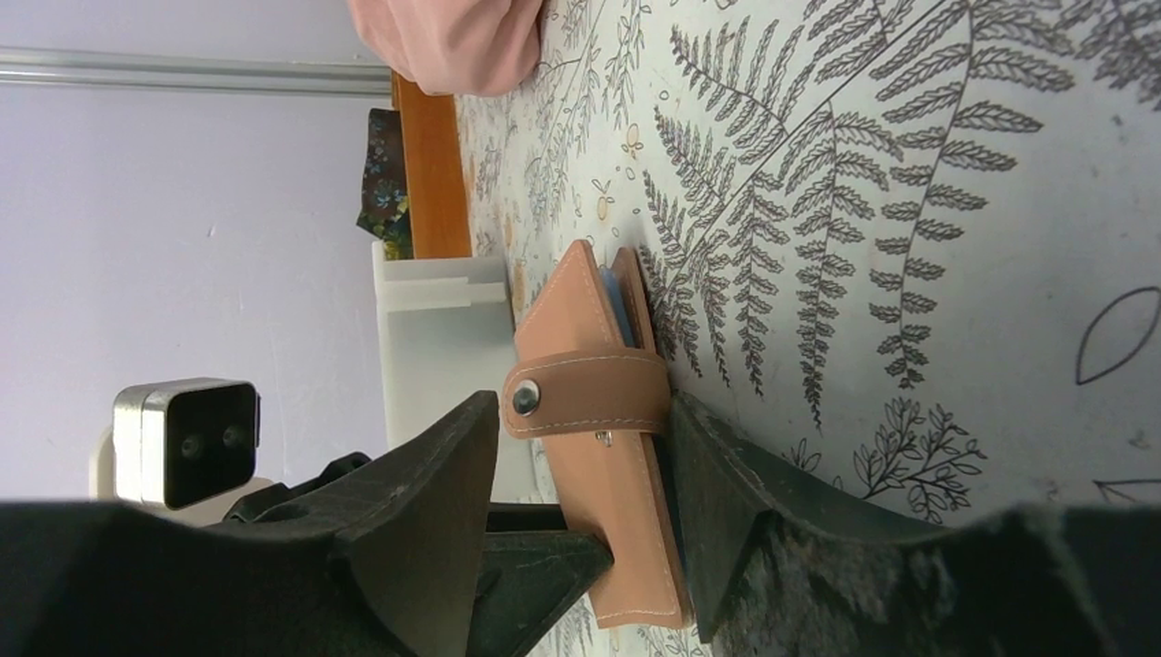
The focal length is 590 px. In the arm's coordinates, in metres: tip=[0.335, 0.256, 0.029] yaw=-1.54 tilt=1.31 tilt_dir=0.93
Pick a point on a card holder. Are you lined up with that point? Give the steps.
Card holder: pixel (586, 386)
Going straight down, the gripper lands at: (583, 407)
Gap right in the picture: about -0.002 m
Gap up in the picture: about 0.005 m
Picture right, in the arm's axes = (cos(yaw), sin(yaw)) = (cos(-1.54), sin(-1.54)) = (0.031, -1.000)
Picture up, in the arm's axes = (-sin(yaw), cos(yaw)) = (1.000, 0.031)
Move = gap right * picture right + gap up * picture up = -0.002 * (0.031, -1.000) + 0.005 * (1.000, 0.031) = (0.005, 0.002) m
Goal = tip + move = (0.335, 0.256) + (0.005, 0.002) = (0.340, 0.258) m
Distance to move = sqrt(0.005^2 + 0.002^2) = 0.005 m
Lined up (within 0.02 m)? 0.005 < 0.02, so yes
